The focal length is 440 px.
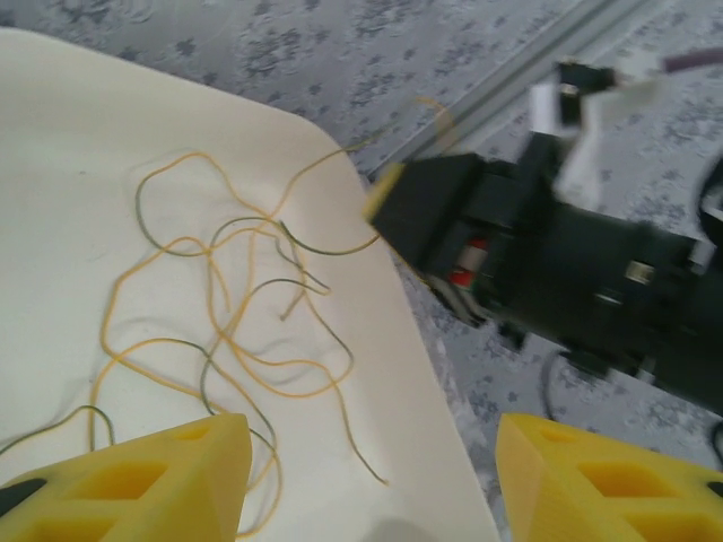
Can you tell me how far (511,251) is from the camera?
0.16m

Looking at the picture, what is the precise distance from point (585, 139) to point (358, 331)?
0.21 metres

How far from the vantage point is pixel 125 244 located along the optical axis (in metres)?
0.27

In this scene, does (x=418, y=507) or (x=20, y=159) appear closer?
(x=20, y=159)

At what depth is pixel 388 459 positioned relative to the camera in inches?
13.04

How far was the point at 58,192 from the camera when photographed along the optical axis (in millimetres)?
259

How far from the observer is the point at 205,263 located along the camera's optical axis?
308mm

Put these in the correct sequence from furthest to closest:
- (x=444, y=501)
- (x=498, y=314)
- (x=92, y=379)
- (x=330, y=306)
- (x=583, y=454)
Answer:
1. (x=330, y=306)
2. (x=444, y=501)
3. (x=92, y=379)
4. (x=498, y=314)
5. (x=583, y=454)

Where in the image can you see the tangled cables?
(227, 317)

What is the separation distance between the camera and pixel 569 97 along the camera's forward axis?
0.640 ft

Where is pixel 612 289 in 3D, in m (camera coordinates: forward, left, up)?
(0.151, -0.084, -0.006)

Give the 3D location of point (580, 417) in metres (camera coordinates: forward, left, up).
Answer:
(0.466, -0.226, -0.154)

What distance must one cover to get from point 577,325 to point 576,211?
0.146ft

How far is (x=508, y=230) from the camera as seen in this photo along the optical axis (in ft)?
0.52

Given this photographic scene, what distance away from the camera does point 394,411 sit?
329 millimetres

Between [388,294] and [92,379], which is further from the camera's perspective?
[388,294]

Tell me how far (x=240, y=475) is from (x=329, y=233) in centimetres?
28.9

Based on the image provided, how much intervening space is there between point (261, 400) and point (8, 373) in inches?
5.39
